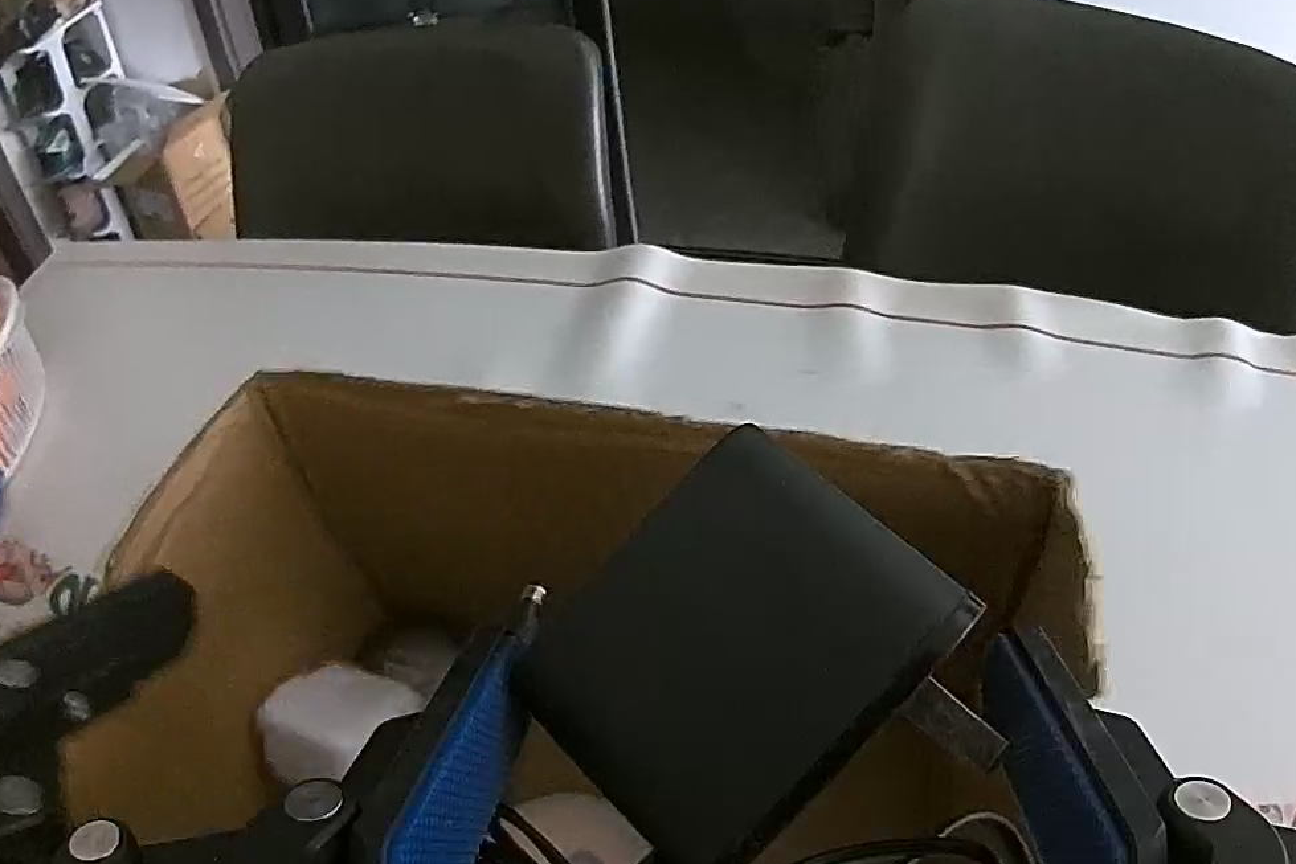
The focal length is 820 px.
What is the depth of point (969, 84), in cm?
56.3
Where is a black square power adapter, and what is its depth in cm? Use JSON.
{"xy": [761, 622], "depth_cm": 9.9}
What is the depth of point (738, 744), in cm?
9.4
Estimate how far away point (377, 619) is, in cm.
29.3
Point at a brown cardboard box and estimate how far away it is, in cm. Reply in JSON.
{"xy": [174, 192], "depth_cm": 135.3}
